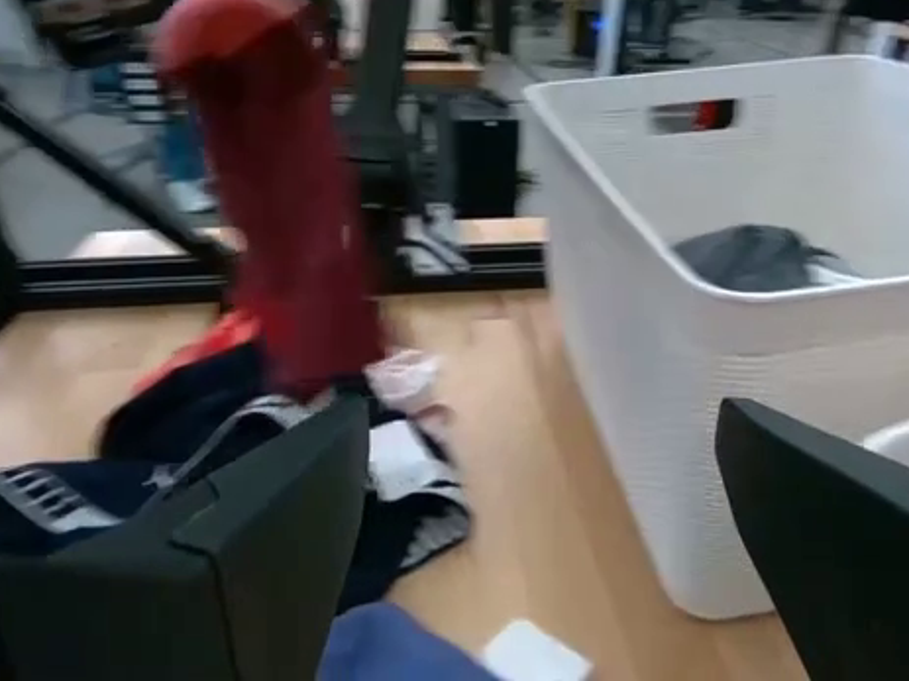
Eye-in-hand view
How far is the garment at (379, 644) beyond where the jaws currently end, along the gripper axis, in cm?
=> 15.1 cm
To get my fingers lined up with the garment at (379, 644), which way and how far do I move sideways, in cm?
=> 6.4 cm left
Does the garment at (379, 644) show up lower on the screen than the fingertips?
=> yes
